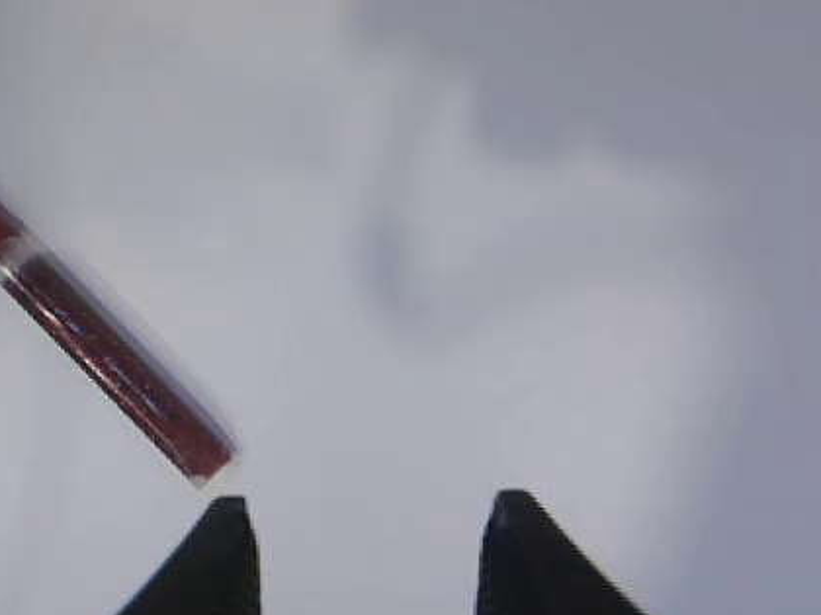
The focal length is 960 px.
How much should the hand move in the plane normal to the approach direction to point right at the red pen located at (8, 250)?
Left by 107 mm, down by 31 mm.
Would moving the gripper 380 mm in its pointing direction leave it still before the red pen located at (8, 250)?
No.
